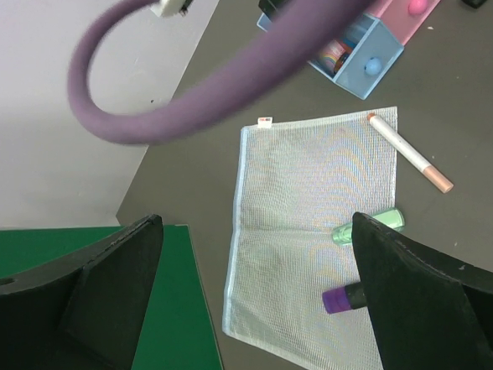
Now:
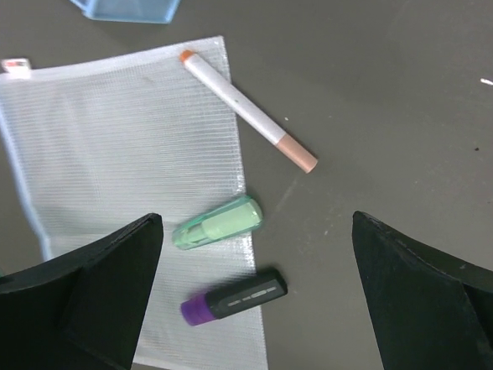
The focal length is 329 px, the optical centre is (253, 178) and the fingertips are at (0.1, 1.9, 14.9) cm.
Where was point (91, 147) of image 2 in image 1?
[291, 170]
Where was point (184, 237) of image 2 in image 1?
[342, 233]
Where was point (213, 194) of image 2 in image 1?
[369, 206]
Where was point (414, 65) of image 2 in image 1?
out of view
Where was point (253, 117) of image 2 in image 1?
[409, 153]
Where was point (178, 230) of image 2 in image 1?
[337, 228]
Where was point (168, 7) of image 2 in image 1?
[367, 90]
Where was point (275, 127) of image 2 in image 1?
[423, 160]
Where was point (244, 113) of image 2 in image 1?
[403, 150]
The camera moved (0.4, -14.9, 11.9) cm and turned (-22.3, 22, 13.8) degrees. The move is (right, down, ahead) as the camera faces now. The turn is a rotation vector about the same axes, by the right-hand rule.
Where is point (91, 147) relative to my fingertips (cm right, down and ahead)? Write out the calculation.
In image 1: (291, 170)
Lens distortion: small
With the camera's turn undone = (291, 170) rotated by (22.3, -22, -13.8) degrees = (138, 37)
Parallax in y = 37 - 147 = -110 px
Pixels from centre = 37 - 178 = -141 px
Depth = (focal length * move down - pixels from centre * move ahead) / parallax = (329 * (-14.9) - (-141) * 11.9) / (-110) = (-4902.1 - (-1677.9)) / (-110) = -3224.2 / (-110) = 29.3 cm
Right of the camera = (x - centre x) * depth / focal length = (91 - 253) * 29.3 / 329 = -14.4 cm
Down from the camera = (y - centre y) * depth / focal length = (147 - 178) * 29.3 / 329 = -2.8 cm
From the fingertips = (right, down, depth) - fingertips = (-14.4, -2.8, 29.3) - (0.1, 1.9, 14.9) = (-14.5, -4.7, 14.4) cm
Is that point where the fingertips would close? no
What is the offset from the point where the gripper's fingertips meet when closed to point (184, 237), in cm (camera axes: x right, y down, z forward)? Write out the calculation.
In image 1: (342, 233)
Lens distortion: small
With the camera's turn undone = (342, 233) rotated by (22.3, -22, -13.8) degrees = (208, 96)
Parallax in y = 96 - 237 = -141 px
Pixels from centre = 96 - 178 = -82 px
Depth = (focal length * move down - pixels from centre * move ahead) / parallax = (329 * (-14.9) - (-82) * 11.9) / (-141) = (-4902.1 - (-975.8)) / (-141) = -3926.3 / (-141) = 27.8 cm
Right of the camera = (x - centre x) * depth / focal length = (184 - 253) * 27.8 / 329 = -5.8 cm
Down from the camera = (y - centre y) * depth / focal length = (237 - 178) * 27.8 / 329 = 5.0 cm
From the fingertips = (right, down, depth) - fingertips = (-5.8, 5.0, 27.8) - (0.1, 1.9, 14.9) = (-5.9, 3.1, 12.9) cm
Is that point where the fingertips would close? no
